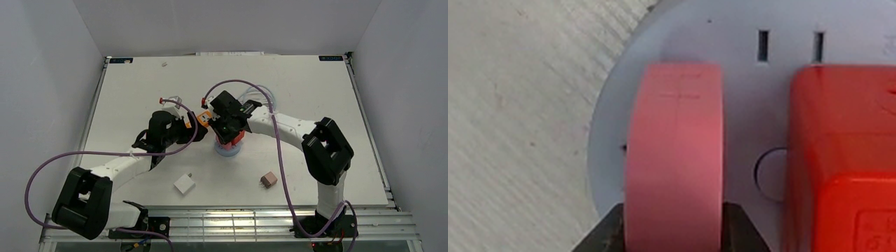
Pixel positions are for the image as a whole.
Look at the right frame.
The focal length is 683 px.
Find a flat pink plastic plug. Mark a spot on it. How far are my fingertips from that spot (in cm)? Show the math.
Where the fingertips would meet: pixel (678, 220), depth ≈ 14.9 cm
Flat pink plastic plug: pixel (672, 134), depth ≈ 11.6 cm
Ahead = object depth - fingertip depth = 11.6 - 14.9 = -3.3 cm
Right of the fingertips ≈ 0.0 cm
Down from the fingertips ≈ -1.8 cm
Distance = √(ahead² + right² + down²) = √((-3.3)² + 0.0² + (-1.8)²) = 3.8 cm
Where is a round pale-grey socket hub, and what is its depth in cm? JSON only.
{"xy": [733, 13], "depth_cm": 15.5}
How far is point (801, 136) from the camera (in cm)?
13.3
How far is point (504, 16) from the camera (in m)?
0.191
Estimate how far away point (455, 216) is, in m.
0.218
